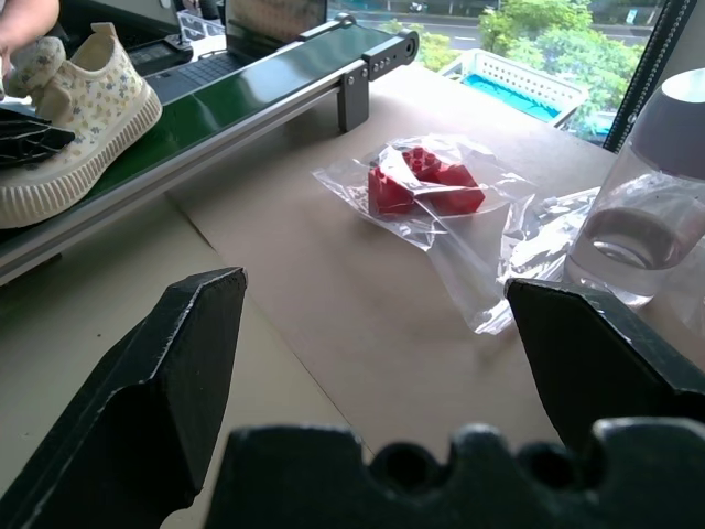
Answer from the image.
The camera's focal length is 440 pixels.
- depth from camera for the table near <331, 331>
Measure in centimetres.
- 28.9 cm
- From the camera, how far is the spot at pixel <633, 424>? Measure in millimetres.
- 52 mm
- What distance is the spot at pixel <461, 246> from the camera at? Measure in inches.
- 12.8 in
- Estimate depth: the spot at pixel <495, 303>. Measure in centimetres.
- 29.2 cm
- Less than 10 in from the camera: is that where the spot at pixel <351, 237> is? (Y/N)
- N
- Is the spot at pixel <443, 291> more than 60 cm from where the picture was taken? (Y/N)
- N
